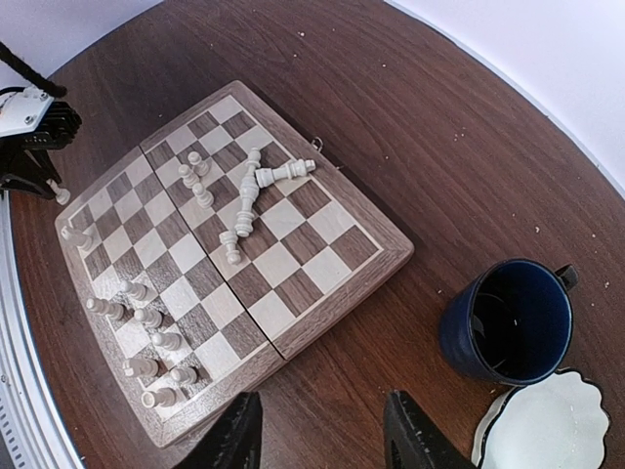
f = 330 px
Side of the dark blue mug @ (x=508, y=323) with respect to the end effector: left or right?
Right

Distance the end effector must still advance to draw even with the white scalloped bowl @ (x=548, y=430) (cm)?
6.0cm

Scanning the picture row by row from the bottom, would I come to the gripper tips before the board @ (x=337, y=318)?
Yes

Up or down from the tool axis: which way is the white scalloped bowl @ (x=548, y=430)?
Down

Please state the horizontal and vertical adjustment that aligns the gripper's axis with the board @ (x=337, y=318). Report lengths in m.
Right by 0.014m, down by 0.078m

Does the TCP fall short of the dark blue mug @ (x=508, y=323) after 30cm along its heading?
No

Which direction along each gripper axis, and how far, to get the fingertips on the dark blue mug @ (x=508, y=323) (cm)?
Right by 16.8cm, down by 9.1cm, forward by 13.9cm

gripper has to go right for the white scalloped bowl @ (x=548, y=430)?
Yes

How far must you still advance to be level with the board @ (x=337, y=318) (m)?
0.145m

